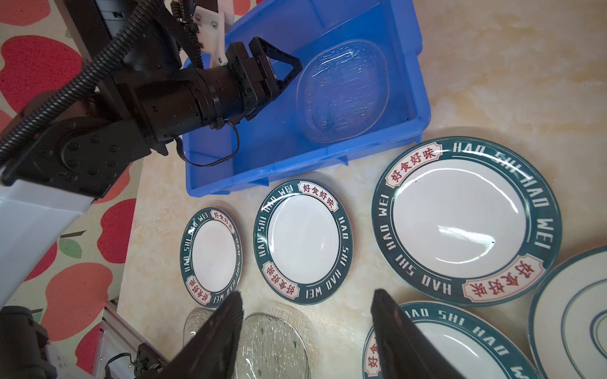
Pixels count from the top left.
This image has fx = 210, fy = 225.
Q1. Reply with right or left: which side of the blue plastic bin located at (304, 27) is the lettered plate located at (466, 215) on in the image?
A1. Right

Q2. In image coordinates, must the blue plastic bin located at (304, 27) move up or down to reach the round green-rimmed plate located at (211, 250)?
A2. Down

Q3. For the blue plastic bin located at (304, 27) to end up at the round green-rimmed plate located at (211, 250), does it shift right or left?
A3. Left

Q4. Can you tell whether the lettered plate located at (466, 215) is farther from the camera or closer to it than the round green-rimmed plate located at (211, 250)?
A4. Closer

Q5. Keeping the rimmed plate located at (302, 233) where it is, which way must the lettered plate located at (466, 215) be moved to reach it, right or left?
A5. Left

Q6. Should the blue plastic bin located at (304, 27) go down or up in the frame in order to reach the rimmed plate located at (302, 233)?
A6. Down

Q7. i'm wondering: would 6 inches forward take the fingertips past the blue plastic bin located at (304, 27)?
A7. No

